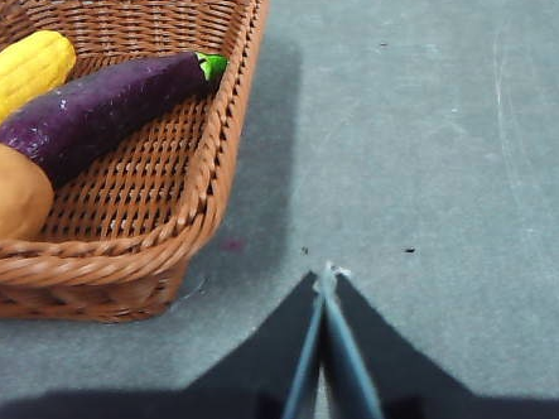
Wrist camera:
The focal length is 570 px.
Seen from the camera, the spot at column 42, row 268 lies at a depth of 19.3 centimetres.
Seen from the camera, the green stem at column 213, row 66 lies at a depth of 36.8 centimetres.
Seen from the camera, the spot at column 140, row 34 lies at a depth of 41.3 centimetres.
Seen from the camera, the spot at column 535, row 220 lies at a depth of 29.4 centimetres.
